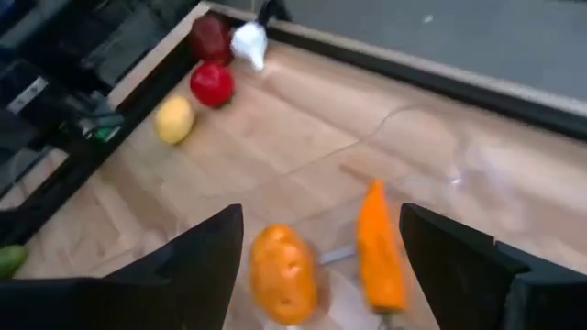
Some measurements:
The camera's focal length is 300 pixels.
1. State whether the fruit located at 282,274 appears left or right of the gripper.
Left
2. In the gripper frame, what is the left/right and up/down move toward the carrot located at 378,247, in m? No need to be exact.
Right: 0.06 m, then down: 0.11 m
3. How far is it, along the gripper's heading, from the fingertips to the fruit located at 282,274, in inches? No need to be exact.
Around 5 in
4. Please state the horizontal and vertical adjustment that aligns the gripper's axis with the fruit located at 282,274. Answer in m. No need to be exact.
Left: 0.03 m, then down: 0.13 m
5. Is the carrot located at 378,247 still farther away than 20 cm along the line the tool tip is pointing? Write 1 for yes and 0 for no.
0
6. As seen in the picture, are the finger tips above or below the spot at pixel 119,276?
Above
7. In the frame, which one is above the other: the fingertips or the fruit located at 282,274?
The fingertips
